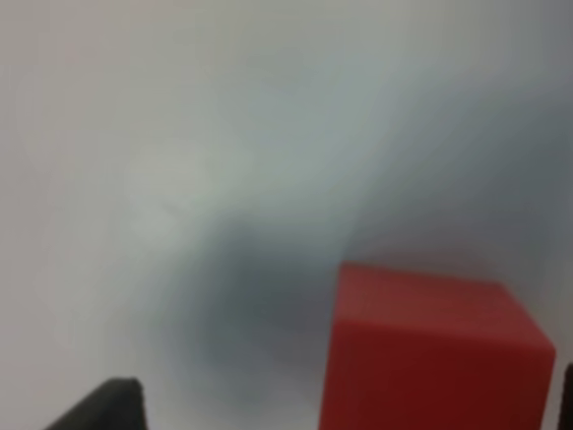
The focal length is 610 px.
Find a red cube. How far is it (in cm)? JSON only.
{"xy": [441, 365], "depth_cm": 10.8}
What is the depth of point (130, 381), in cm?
11.4
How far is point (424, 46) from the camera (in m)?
0.136
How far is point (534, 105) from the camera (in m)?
0.138
